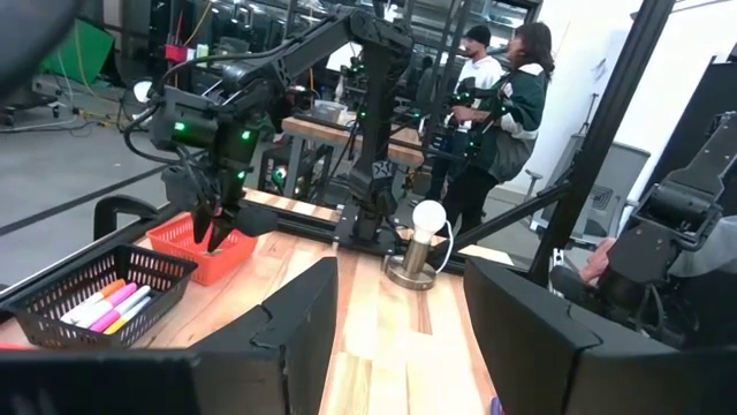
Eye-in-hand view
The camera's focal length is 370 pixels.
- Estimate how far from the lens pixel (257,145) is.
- 0.534 metres
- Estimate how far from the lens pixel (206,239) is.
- 0.611 metres
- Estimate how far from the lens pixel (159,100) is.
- 0.450 metres
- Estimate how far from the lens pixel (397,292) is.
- 0.644 metres
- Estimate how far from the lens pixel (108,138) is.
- 3.575 metres
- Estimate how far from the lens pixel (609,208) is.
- 2.377 metres
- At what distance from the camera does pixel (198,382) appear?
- 0.036 metres
